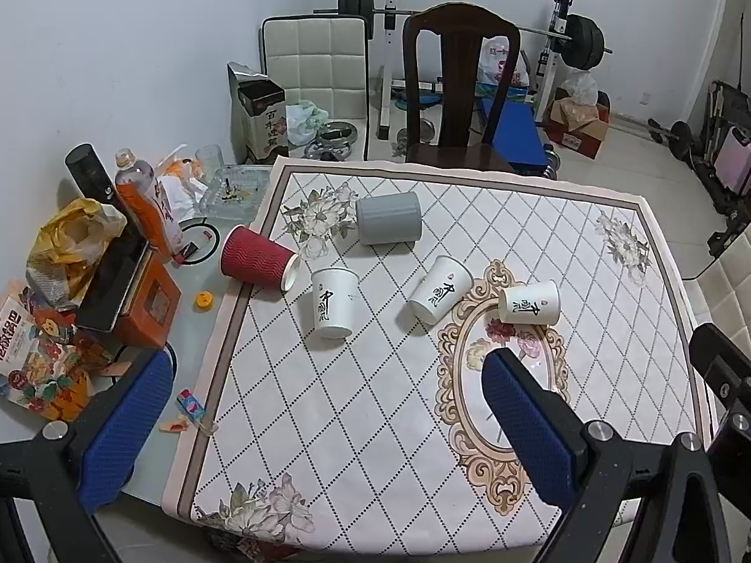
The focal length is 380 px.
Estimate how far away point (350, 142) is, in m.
1.357
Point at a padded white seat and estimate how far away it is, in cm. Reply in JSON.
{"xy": [316, 57], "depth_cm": 133.4}
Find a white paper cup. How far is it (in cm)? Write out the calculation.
Location: (446, 284)
Opposite edges: (414, 313), (462, 264)
Apparent size = sqrt((462 - 414)^2 + (313 - 264)^2) = 69 px
Actual size ≈ 10.2 cm
Depth = focal length * actual size / apparent size = 380 * 10.2 / 69 = 56.2 cm
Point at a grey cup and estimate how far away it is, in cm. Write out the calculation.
Location: (384, 218)
Opposite edges: (357, 222), (421, 215)
Apparent size = sqrt((421 - 357)^2 + (222 - 215)^2) = 64 px
Actual size ≈ 10.6 cm
Depth = focal length * actual size / apparent size = 380 * 10.6 / 64 = 62.9 cm
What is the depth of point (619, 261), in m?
0.589
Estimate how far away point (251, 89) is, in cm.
113.0
